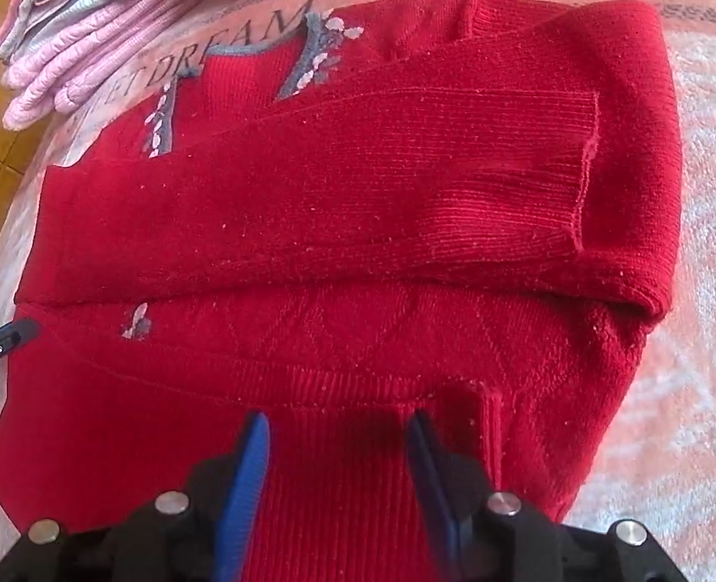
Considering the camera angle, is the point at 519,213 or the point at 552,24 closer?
the point at 519,213

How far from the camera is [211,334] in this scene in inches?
7.51

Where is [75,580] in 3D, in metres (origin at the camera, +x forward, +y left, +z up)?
(0.057, 0.054, -0.055)

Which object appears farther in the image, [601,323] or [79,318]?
[79,318]

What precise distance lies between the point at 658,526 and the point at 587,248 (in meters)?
0.088

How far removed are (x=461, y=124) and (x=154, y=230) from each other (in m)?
0.176

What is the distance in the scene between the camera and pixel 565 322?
122 mm

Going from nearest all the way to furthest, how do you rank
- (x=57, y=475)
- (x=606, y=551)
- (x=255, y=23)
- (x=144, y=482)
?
(x=606, y=551) → (x=144, y=482) → (x=57, y=475) → (x=255, y=23)

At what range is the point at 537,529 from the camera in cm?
6.9

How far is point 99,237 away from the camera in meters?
0.258

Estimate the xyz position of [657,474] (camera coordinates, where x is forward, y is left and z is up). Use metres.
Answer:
(0.099, -0.091, -0.053)

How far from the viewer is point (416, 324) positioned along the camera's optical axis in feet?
0.480

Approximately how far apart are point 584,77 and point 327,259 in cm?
12.3

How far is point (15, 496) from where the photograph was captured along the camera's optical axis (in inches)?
8.74

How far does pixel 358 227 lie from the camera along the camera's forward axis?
0.512 ft

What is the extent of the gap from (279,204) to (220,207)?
1.59 inches

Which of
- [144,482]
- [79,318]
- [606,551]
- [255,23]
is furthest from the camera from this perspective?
[255,23]

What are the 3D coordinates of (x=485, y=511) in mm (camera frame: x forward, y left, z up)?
(76, -26, -43)

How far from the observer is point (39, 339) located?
271 millimetres

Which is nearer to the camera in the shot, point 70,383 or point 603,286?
point 603,286

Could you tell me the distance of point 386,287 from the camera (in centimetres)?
15.6

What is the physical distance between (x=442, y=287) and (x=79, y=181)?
319 mm

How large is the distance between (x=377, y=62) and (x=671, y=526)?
9.13 inches
